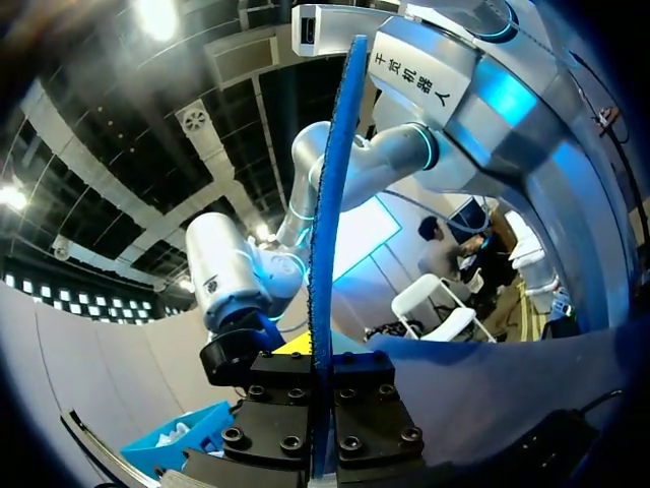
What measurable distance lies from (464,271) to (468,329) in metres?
0.598

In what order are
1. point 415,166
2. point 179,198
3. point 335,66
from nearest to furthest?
point 415,166 < point 335,66 < point 179,198

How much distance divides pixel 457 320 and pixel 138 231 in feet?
17.601

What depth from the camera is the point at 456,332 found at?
1.022 meters

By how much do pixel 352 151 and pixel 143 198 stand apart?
4.404 metres

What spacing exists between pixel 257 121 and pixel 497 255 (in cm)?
419.9

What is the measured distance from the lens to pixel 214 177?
379.7 centimetres

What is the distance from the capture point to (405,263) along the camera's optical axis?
7.100 ft

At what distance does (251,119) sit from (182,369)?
13.156 feet

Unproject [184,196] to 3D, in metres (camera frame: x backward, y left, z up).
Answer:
(-3.645, 2.850, 1.064)

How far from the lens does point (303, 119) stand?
3.787m

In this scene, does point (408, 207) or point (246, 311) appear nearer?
point (246, 311)

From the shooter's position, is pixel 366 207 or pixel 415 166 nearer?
pixel 415 166

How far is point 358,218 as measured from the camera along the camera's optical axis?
1813 millimetres

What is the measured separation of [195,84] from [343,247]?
3.136 meters

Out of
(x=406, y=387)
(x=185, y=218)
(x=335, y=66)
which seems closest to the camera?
(x=406, y=387)

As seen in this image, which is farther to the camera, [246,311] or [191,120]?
[191,120]

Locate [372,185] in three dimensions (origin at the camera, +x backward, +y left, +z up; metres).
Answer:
(-0.387, -0.092, 0.119)

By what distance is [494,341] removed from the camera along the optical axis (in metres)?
1.014

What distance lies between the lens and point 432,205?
94.96 inches

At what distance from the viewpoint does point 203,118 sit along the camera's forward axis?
2.647 meters

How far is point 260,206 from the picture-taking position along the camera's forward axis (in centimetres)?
543.8

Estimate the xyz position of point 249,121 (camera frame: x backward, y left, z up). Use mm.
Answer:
(-3235, 1343, 2303)
